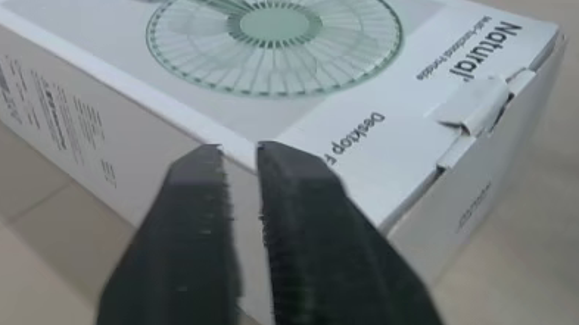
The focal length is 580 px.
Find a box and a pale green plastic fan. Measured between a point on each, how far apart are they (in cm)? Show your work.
Box: at (170, 37), depth ≈ 24.0 cm
Pale green plastic fan: at (258, 34), depth ≈ 23.7 cm
Offset across the image ≈ 3.6 cm
Depth offset = 24.0 - 23.7 = 0.3 cm
Total distance = √(offset across the image² + depth offset²) = √(3.6² + 0.3²) = 3.6 cm
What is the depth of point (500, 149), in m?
0.221
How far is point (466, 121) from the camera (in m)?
0.190
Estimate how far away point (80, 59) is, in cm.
23.1
